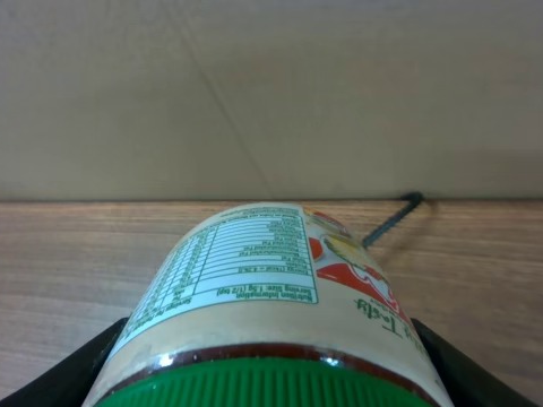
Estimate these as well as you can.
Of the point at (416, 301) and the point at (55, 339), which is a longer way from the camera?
the point at (55, 339)
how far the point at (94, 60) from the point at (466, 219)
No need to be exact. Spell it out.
twenty-five centimetres
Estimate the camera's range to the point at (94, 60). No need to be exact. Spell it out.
twenty centimetres
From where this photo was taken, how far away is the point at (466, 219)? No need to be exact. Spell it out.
twenty-four centimetres
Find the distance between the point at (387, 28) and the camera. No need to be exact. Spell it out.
fifteen centimetres
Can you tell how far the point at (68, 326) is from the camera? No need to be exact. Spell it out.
thirty centimetres
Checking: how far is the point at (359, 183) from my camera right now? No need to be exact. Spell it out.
twenty-five centimetres
